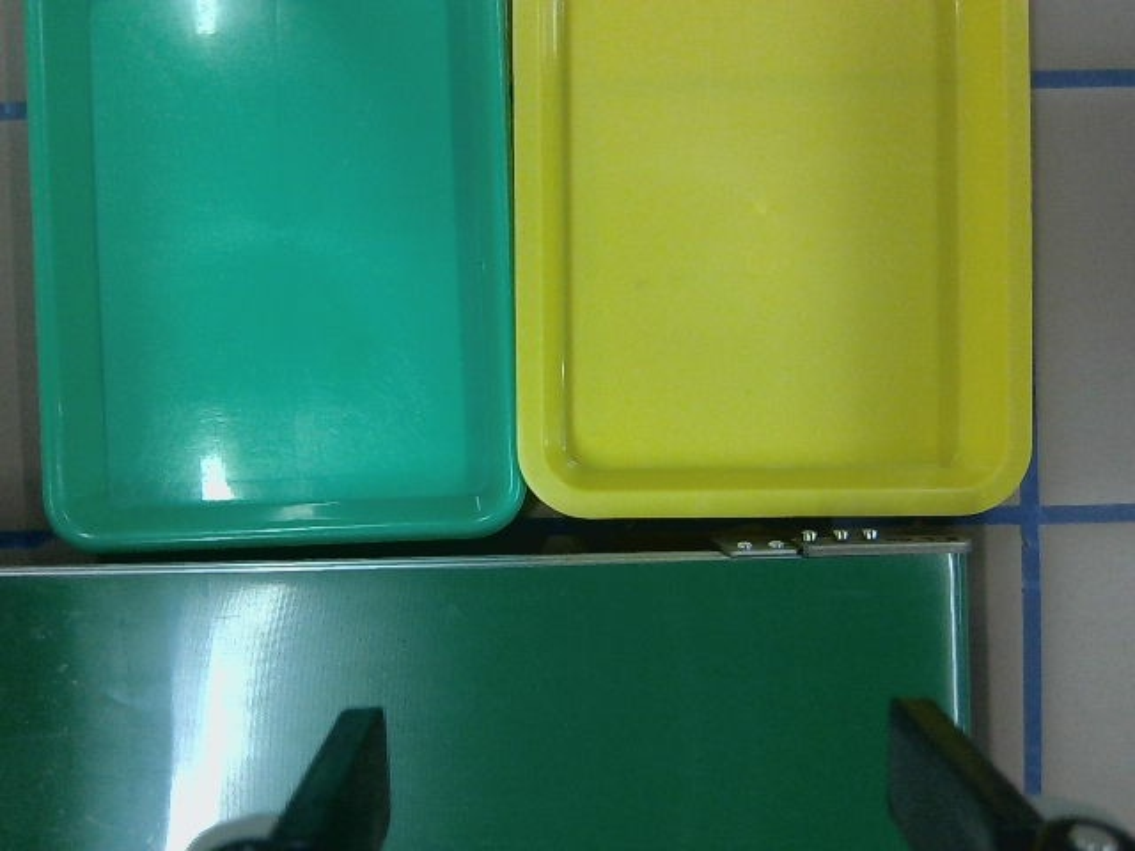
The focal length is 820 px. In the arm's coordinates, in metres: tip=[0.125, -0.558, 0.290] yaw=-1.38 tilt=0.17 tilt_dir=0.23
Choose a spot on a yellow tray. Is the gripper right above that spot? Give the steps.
Yellow tray: pixel (774, 311)
Going straight down, the gripper lands at: (603, 577)
Gap right in the image ≈ 0.097 m
Gap up in the image ≈ 0.135 m
Image right, in the arm's axes = (cos(yaw), sin(yaw)) = (cos(-1.38), sin(-1.38)) = (0.190, -0.982)
Image up, in the arm's axes = (-sin(yaw), cos(yaw)) = (0.982, 0.190)
Move = gap right × image right + gap up × image up = 0.097 × (0.190, -0.982) + 0.135 × (0.982, 0.190) = (0.151, -0.070) m
Target = tip + move = (0.125, -0.558) + (0.151, -0.070) = (0.276, -0.628) m
Distance to move = √(0.151² + (-0.070)²) = 0.166 m
Lined up (within 0.02 m)? 0.166 ≥ 0.02, so no
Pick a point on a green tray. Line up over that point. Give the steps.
Green tray: pixel (273, 231)
Going straight down, the gripper lands at: (603, 577)
Gap right in the image ≈ -0.174 m
Gap up in the image ≈ 0.184 m
Image right, in the arm's axes = (cos(yaw), sin(yaw)) = (cos(-1.38), sin(-1.38)) = (0.190, -0.982)
Image up, in the arm's axes = (-sin(yaw), cos(yaw)) = (0.982, 0.190)
Move = gap right × image right + gap up × image up = -0.174 × (0.190, -0.982) + 0.184 × (0.982, 0.190) = (0.148, 0.206) m
Target = tip + move = (0.125, -0.558) + (0.148, 0.206) = (0.273, -0.352) m
Distance to move = √(0.148² + 0.206²) = 0.254 m
Already lined up (within 0.02 m)? 0.254 ≥ 0.02, so no
